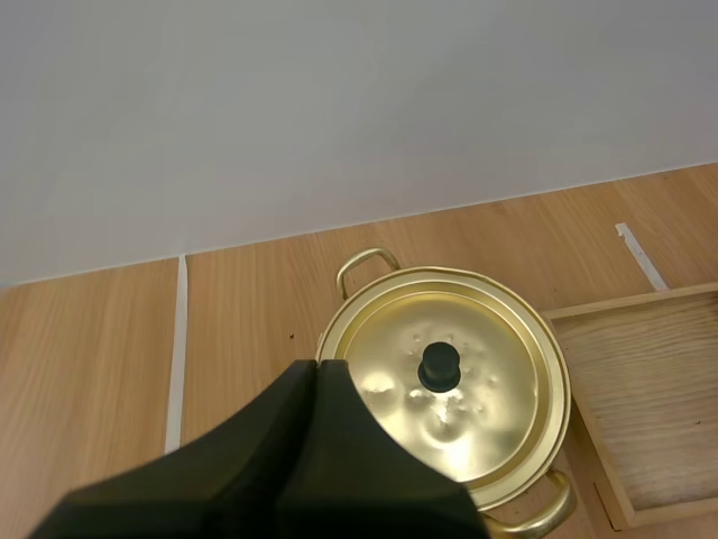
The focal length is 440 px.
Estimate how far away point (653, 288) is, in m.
0.399
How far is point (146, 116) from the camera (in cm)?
32.1
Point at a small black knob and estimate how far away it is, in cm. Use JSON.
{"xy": [440, 373], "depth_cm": 26.7}
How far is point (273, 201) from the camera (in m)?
0.418
